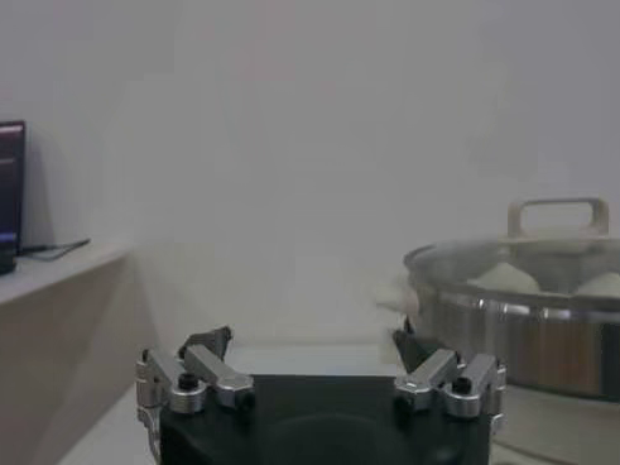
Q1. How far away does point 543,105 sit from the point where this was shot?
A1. 0.715 m

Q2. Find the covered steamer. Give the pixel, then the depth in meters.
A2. 561,329, 0.294 m

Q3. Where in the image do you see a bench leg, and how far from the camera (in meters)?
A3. no bench leg in this image

